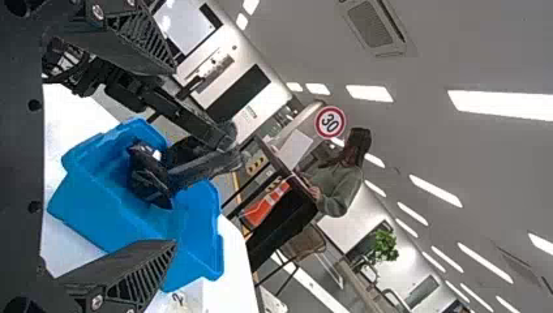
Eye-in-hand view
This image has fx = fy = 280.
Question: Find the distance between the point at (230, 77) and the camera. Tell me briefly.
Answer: Depth: 23.4 feet.

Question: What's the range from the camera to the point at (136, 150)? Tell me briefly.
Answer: Close to 1.6 feet.

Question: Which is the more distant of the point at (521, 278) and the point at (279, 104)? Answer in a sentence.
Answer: It would be the point at (279, 104).

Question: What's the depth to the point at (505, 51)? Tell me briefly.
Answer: Maybe 6.6 feet.

